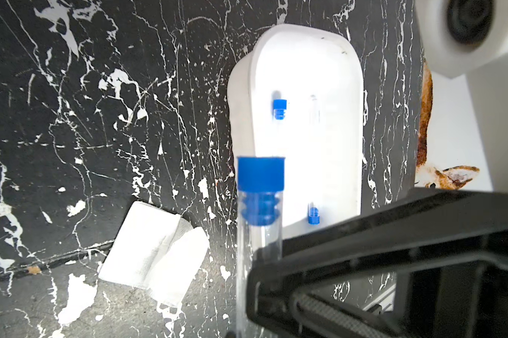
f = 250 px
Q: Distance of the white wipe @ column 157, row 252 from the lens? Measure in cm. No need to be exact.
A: 24
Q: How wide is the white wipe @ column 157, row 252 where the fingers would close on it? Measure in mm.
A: 82
